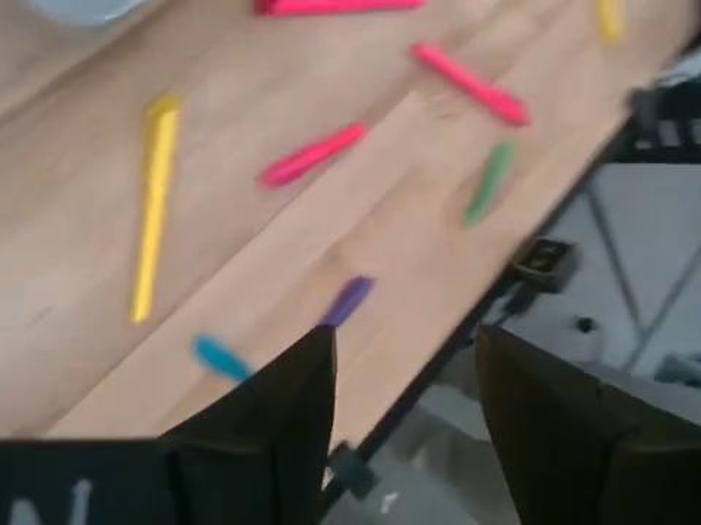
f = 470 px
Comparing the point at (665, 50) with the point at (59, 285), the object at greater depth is the point at (665, 50).
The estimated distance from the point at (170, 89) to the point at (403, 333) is two hundred fifty-eight millimetres.
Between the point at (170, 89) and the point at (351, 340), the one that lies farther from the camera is the point at (351, 340).
